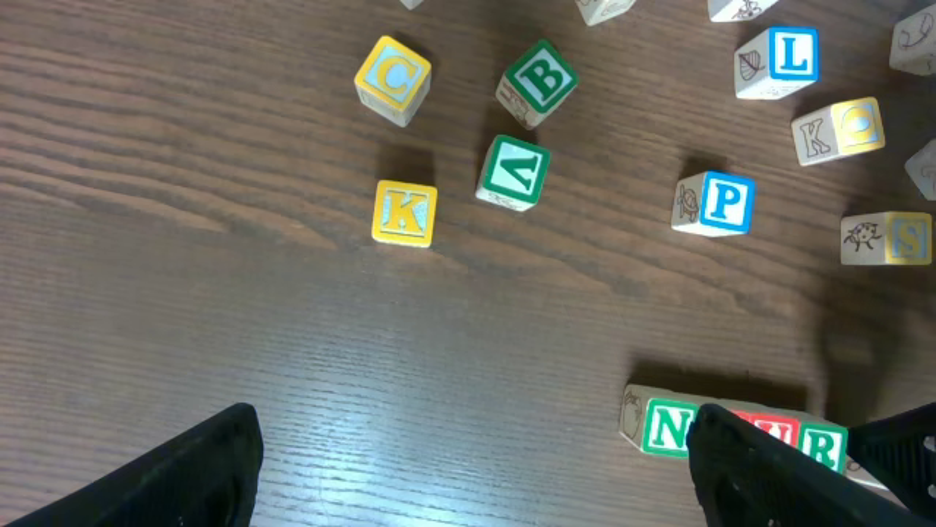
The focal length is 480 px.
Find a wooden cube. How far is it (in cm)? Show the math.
Location: (778, 59)
Edge pixels: (777, 28), (777, 98)
Span in the image = 98 - 28 = 70 px
True span ≈ 4.0 cm
Depth = focal length · true span / span in the image = 480 · 4.0 / 70 = 27.4 cm
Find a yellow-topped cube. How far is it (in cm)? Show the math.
Location: (404, 204)
Edge pixels: (400, 243), (408, 184)
Span in the image = √((408 - 400)² + (243 - 184)²) = 60 px
True span ≈ 3.0 cm
Depth = focal length · true span / span in the image = 480 · 3.0 / 60 = 24.0 cm
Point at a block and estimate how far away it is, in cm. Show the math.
Location: (395, 75)
Edge pixels: (375, 110), (412, 52)
Span in the image = √((412 - 375)² + (110 - 52)²) = 69 px
True span ≈ 3.5 cm
Depth = focal length · true span / span in the image = 480 · 3.5 / 69 = 24.3 cm
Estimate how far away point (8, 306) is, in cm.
24.6
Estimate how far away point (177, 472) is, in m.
0.069
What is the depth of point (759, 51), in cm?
26.9
